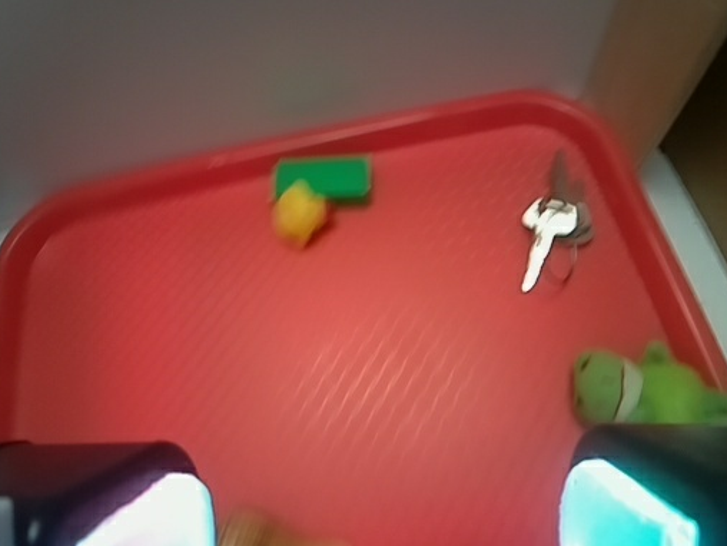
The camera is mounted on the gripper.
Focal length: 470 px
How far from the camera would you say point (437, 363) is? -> Around 10.2 inches.
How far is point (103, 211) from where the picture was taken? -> Depth: 12.8 inches.
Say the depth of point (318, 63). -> About 11.3 inches from the camera.
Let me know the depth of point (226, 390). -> It's 10.3 inches away.
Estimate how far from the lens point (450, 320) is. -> Depth: 10.6 inches.
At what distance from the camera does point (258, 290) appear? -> 11.3 inches or so.
